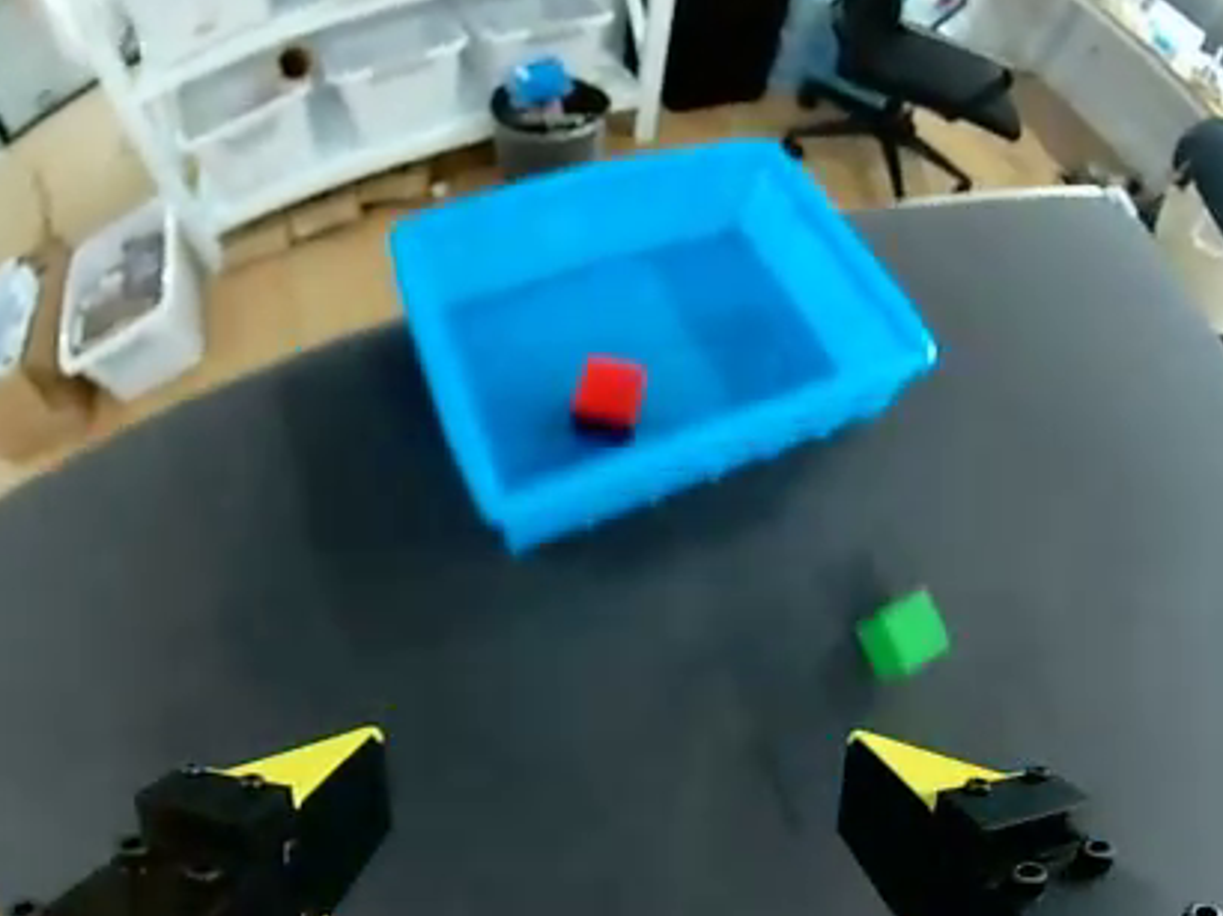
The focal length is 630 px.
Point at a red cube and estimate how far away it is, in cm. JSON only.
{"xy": [610, 389], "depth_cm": 29.6}
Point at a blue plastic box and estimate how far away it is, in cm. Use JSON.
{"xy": [702, 264], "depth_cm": 36.5}
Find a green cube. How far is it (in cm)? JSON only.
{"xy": [902, 637], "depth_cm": 26.8}
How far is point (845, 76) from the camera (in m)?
1.066
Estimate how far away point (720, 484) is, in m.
0.319
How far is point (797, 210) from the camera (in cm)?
32.0
